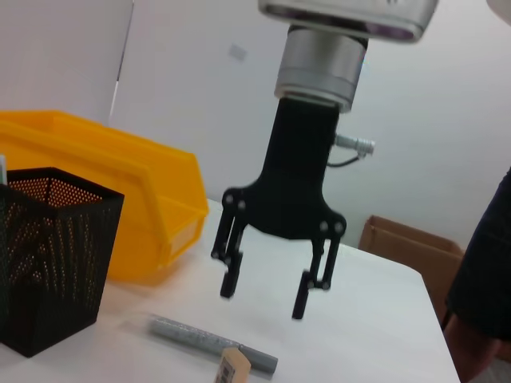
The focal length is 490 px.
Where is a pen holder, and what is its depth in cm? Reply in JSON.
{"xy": [59, 219], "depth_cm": 30.7}
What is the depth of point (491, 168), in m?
2.647
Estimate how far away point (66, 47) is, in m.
0.704
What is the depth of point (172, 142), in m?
0.891
